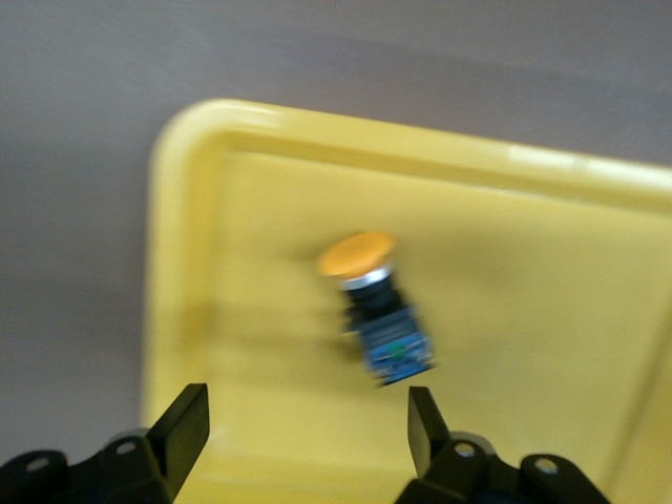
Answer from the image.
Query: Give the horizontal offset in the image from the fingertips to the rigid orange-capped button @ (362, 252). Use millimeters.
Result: right 24 mm
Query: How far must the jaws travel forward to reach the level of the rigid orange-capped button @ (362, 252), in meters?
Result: 0.050 m
